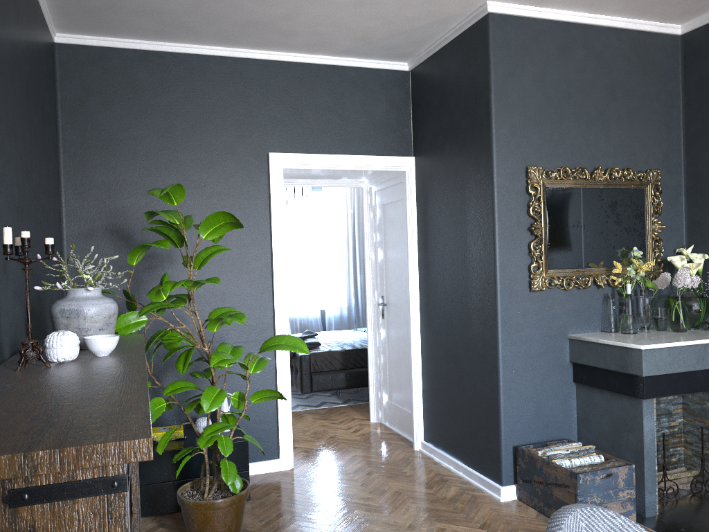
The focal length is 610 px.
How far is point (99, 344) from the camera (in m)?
2.029
